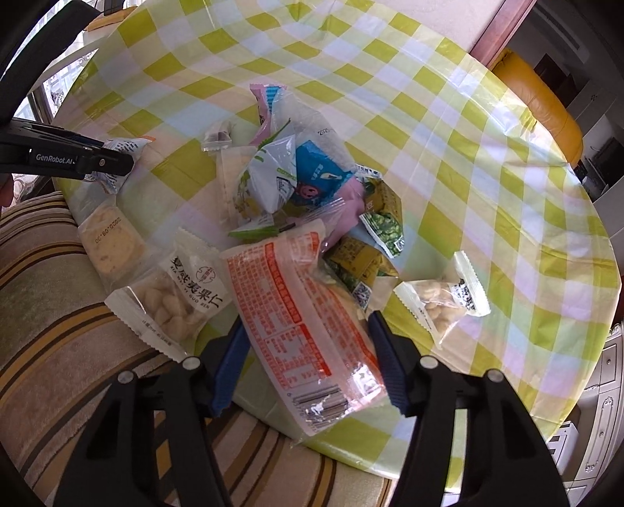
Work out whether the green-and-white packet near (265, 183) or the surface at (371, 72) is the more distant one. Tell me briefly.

the surface at (371, 72)

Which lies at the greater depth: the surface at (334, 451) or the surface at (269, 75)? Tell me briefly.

The surface at (269, 75), by depth.

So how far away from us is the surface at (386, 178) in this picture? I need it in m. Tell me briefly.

About 0.23 metres from the camera.

